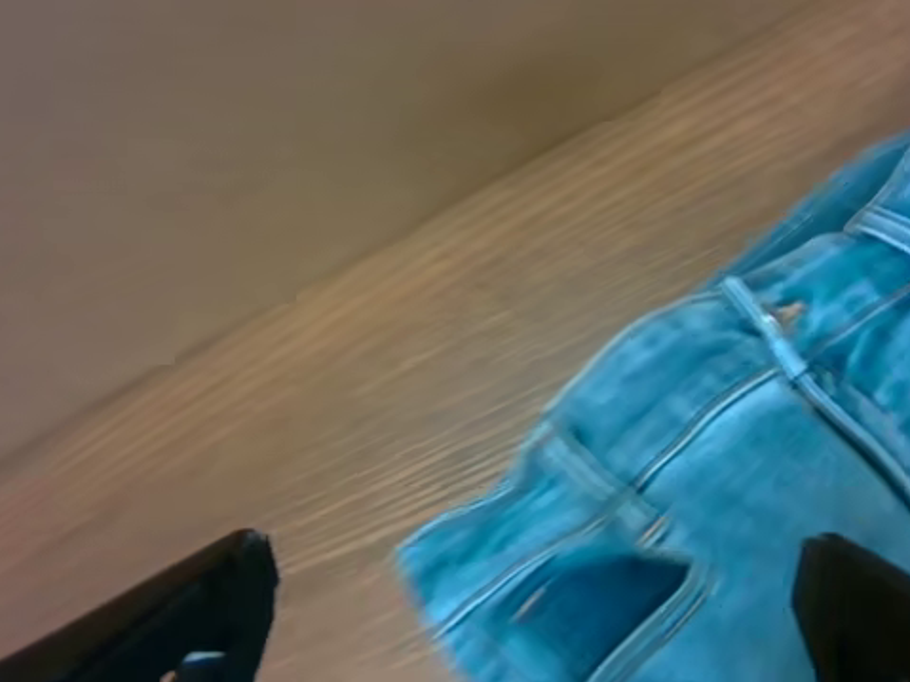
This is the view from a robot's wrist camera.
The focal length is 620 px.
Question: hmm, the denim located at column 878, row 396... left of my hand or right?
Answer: right

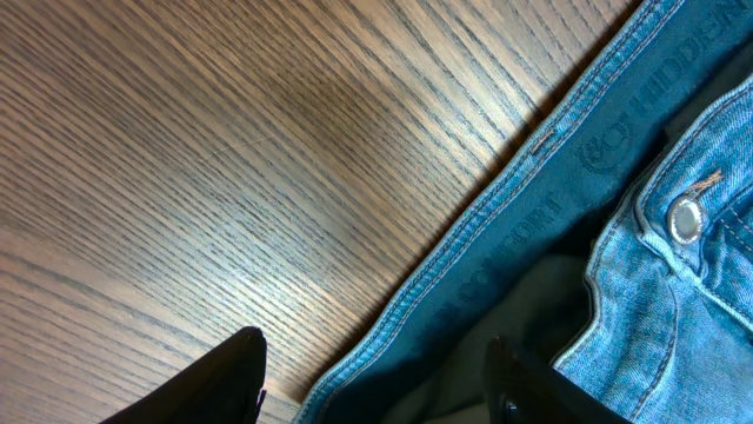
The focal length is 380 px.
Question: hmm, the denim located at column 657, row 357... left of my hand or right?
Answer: right

